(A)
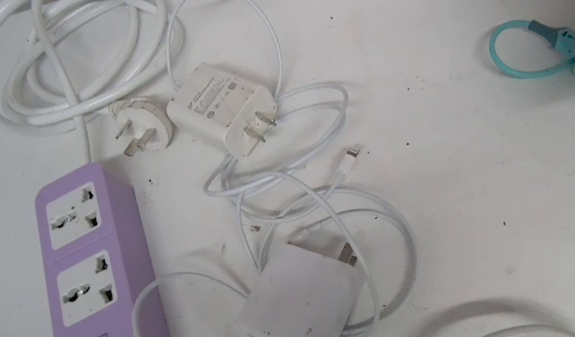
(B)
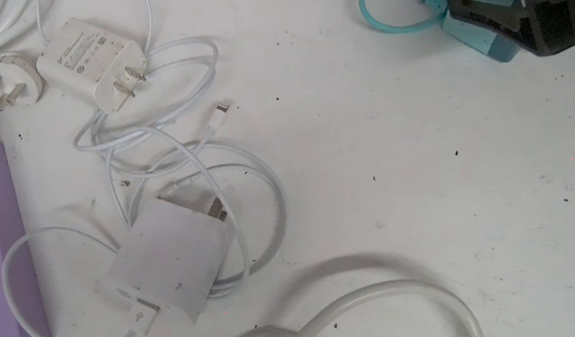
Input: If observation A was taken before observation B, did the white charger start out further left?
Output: No
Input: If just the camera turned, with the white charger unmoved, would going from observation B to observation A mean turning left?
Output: Yes
